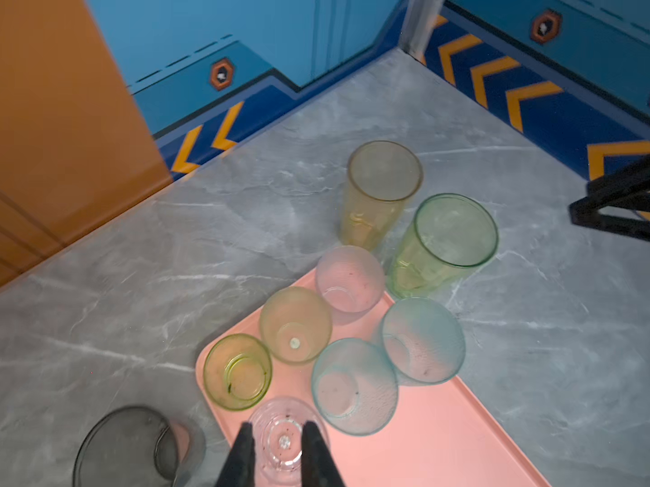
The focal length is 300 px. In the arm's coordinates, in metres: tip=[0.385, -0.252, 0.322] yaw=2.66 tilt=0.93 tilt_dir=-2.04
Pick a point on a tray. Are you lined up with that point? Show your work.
Tray: at (441, 479)
Going straight down, the gripper lands at: (284, 432)
Gap right in the image ≈ 0.178 m
Gap up in the image ≈ -0.047 m
Image right, in the arm's axes = (cos(yaw), sin(yaw)) = (cos(2.66), sin(2.66)) = (-0.886, 0.463)
Image up, in the arm's axes = (-sin(yaw), cos(yaw)) = (-0.463, -0.886)
Move = gap right * image right + gap up * image up = 0.178 * (-0.886, 0.463) + (-0.047) * (-0.463, -0.886) = (-0.136, 0.124) m
New position = tip + move = (0.385, -0.252) + (-0.136, 0.124) = (0.249, -0.128) m
Distance to move = sqrt((-0.136)^2 + 0.124^2) = 0.184 m
Lined up (within 0.02 m)? 0.184 >= 0.02, so no
